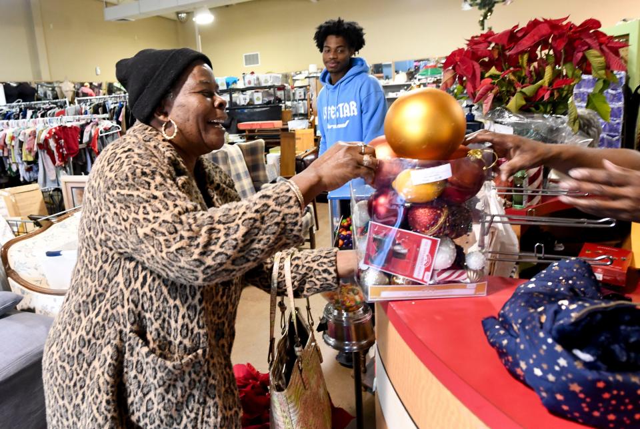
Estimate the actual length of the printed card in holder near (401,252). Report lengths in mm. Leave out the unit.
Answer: 128
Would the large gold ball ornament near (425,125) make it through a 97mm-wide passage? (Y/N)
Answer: N.
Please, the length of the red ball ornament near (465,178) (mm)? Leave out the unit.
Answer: 107
